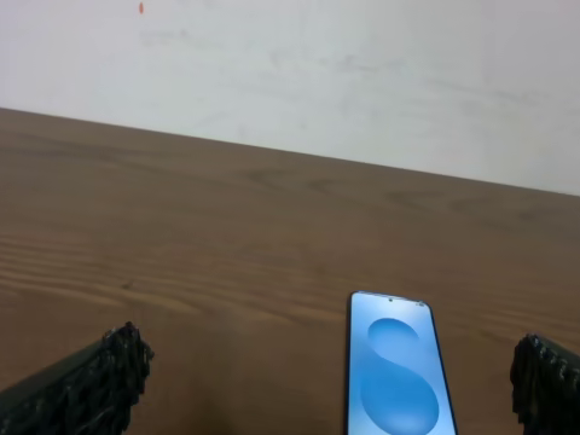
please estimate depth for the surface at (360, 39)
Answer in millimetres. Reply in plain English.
From the lens, the surface at (360, 39) is about 520 millimetres away.
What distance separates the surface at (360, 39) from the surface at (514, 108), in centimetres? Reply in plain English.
Measured in 3D, the distance from the surface at (360, 39) to the surface at (514, 108) is 25.6 centimetres.
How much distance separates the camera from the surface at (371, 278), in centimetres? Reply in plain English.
The distance between the lens and the surface at (371, 278) is 38.1 centimetres.
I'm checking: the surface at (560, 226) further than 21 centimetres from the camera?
yes
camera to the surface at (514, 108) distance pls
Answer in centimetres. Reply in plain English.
Measured from the camera, the surface at (514, 108) is 55.9 centimetres away.
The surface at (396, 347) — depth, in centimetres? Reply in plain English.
The z-distance from the camera to the surface at (396, 347) is 30.0 centimetres.
